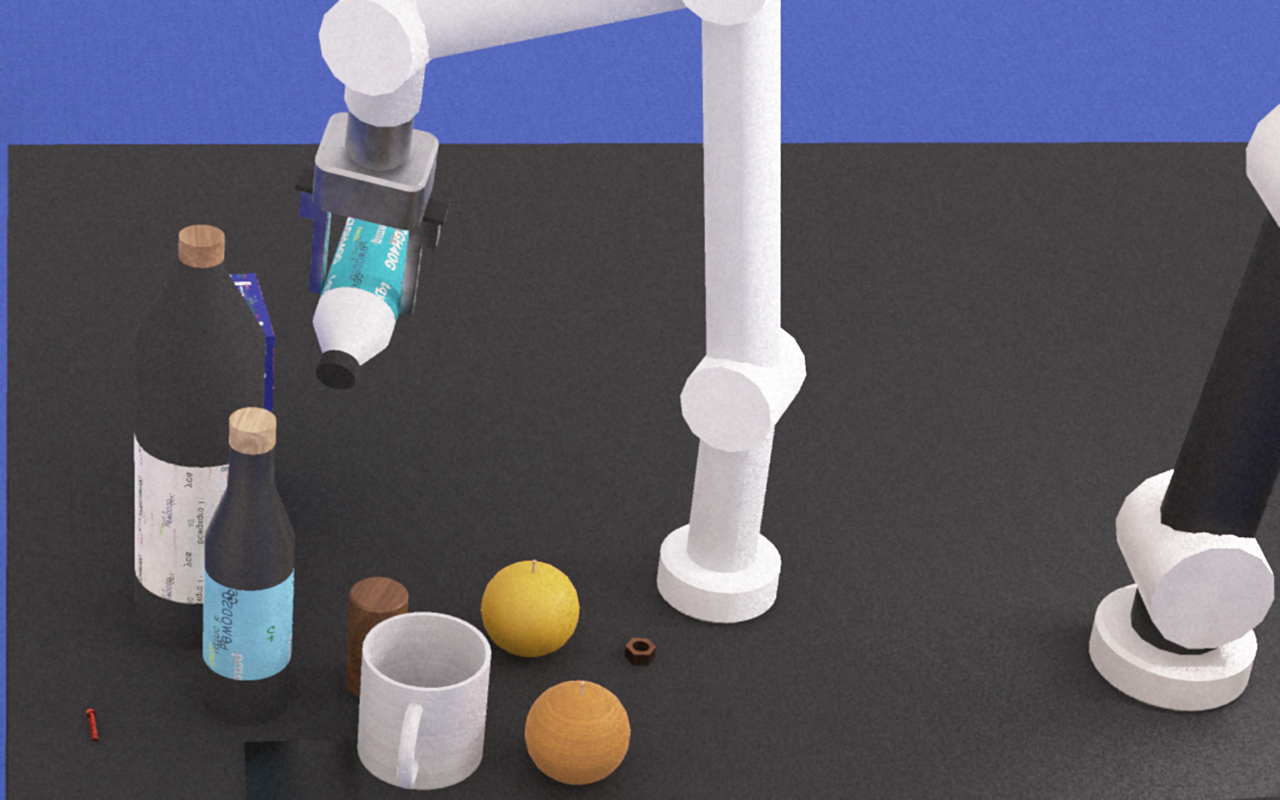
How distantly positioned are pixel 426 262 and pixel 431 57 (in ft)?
2.05

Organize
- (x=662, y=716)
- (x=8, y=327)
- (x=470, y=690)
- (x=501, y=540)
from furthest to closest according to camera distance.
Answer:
(x=8, y=327) > (x=501, y=540) > (x=662, y=716) > (x=470, y=690)

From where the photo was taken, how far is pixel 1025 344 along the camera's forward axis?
2.46 meters

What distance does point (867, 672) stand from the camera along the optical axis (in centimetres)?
203.2

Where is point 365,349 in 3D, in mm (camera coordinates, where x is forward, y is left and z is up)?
(2059, 202, 37)

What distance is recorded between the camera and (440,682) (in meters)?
1.93

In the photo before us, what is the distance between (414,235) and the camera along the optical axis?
2021mm

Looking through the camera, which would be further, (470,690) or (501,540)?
(501,540)

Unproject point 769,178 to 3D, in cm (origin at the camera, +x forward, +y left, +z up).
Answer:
(190.2, -8.8, 15.1)

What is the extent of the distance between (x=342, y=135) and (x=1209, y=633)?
0.71 meters

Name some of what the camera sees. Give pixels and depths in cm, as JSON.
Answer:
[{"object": "mug", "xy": [418, 718], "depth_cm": 182.5}]

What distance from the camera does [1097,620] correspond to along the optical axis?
2058mm

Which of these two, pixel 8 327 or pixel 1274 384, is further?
pixel 8 327

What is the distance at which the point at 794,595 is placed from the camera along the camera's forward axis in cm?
210.4

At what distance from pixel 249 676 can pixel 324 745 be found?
0.228ft

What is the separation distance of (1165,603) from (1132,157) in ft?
2.97

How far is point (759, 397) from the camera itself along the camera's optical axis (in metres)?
1.96

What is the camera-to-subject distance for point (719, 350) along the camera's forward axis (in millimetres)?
1968
